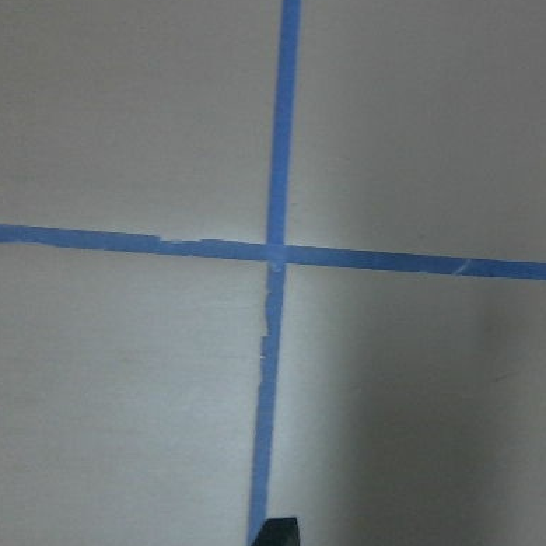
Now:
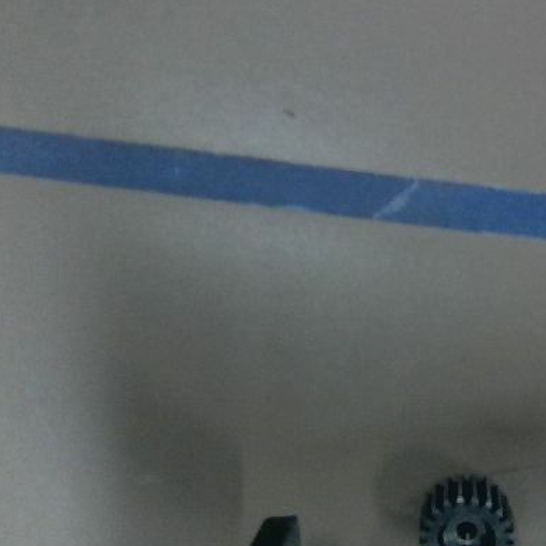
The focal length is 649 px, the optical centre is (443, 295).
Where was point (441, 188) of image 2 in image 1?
[477, 261]
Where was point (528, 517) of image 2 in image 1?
[520, 395]
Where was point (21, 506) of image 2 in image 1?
[303, 406]
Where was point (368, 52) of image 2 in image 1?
[448, 213]
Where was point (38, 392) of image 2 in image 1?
[314, 354]
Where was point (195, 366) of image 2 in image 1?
[381, 338]
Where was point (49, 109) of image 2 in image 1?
[326, 239]
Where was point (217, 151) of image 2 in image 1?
[391, 252]
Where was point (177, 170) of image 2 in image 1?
[375, 260]
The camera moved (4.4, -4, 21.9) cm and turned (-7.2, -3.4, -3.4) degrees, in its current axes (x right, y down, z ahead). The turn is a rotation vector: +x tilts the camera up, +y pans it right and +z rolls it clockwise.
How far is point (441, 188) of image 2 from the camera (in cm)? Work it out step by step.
Same point in image 1: (477, 261)
Lens distortion: small
With the camera's turn undone = (477, 261) rotated by (7.2, 3.4, 3.4) degrees = (521, 181)
Parallax in x = 521 - 441 = 80 px
Pixels from centre = 521 - 443 = 78 px
Depth = (focal length · move right - pixels from centre · move ahead) / parallax = (649 · 4.4 - 78 · 21.9) / 80 = (2855.6 - 1708.2) / 80 = 1147.4 / 80 = 14.3 cm
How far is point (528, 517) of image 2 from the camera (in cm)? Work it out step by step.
Same point in image 1: (520, 395)
Lens distortion: small
With the camera's turn undone = (520, 395) rotated by (7.2, 3.4, 3.4) degrees = (555, 319)
Parallax in y = 319 - 517 = -198 px
Pixels from centre = 319 - 295 = 24 px
Depth = (focal length · move down - pixels from centre · move ahead) / parallax = (649 · (-4) - 24 · 21.9) / (-198) = (-2596 - 525.6) / (-198) = -3121.6 / (-198) = 15.8 cm
